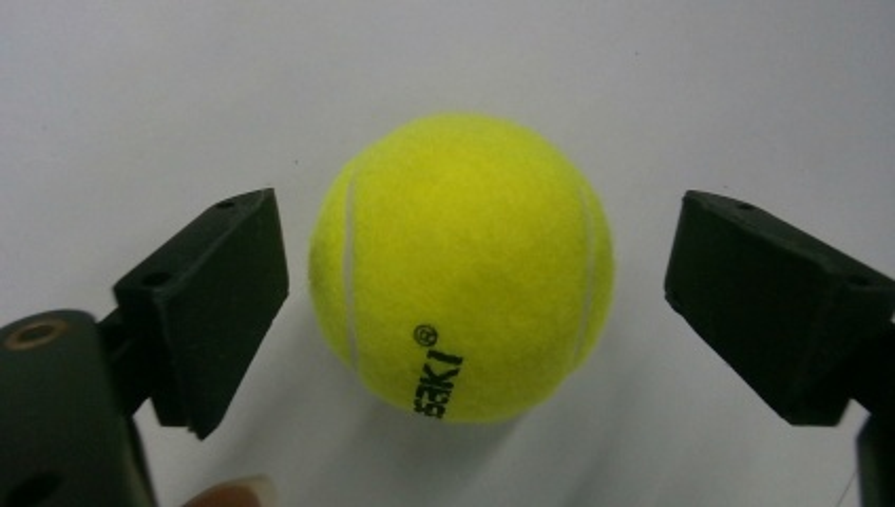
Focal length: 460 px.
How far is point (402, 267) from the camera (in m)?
0.073
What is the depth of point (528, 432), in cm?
12.7
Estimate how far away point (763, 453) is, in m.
0.135
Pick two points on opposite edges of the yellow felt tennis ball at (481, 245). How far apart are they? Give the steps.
True size: about 5.6 cm
Endpoints: (357, 370), (566, 161)
Size in the image = sqrt((566 - 357)^2 + (370 - 161)^2) = 296 px
